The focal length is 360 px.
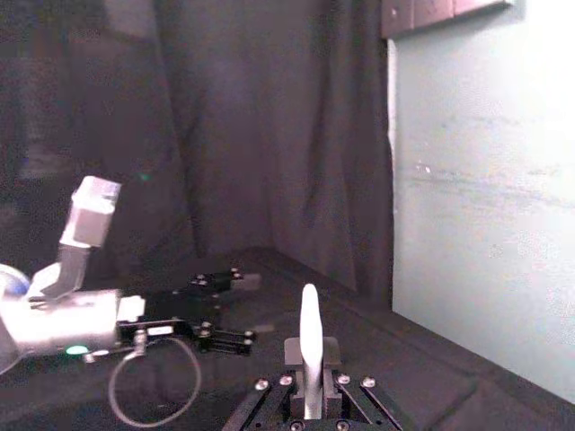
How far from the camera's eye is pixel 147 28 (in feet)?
2.073

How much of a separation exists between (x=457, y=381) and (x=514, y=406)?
0.057 m

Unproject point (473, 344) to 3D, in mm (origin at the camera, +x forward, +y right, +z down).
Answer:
(799, 425, 293)

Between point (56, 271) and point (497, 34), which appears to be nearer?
point (56, 271)

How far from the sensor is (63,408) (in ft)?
1.425

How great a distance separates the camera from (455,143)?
70.9 cm

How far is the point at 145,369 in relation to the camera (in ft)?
1.556

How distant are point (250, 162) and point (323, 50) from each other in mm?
282

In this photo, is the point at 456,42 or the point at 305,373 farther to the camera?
the point at 456,42

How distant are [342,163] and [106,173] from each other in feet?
1.632

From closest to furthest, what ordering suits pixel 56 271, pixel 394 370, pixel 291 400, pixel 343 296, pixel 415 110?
pixel 291 400
pixel 56 271
pixel 394 370
pixel 343 296
pixel 415 110

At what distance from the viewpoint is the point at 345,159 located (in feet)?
2.696

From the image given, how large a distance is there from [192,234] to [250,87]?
1.090 ft

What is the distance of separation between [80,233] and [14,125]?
1.560ft

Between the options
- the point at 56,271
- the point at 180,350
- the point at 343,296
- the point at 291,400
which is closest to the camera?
the point at 291,400

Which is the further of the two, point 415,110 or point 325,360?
point 415,110

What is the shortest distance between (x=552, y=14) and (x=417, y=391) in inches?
22.76

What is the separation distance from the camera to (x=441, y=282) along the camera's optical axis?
0.832 meters

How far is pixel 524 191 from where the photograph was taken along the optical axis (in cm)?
62.6

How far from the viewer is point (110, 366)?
491 millimetres

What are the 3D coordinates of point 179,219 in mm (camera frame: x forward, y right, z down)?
(740, -226, 7)

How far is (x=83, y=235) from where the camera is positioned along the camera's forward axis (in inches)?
10.52

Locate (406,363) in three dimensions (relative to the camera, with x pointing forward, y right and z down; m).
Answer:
(0.448, 0.152, 0.188)
